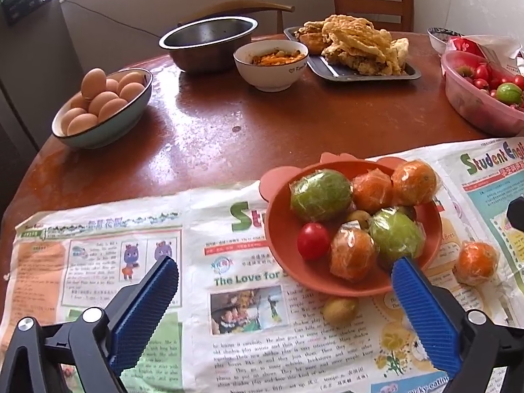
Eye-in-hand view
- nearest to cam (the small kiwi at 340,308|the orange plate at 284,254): small kiwi
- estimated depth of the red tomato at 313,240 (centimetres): 20.8
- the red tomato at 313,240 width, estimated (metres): 0.027
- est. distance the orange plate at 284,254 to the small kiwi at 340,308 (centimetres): 6.1
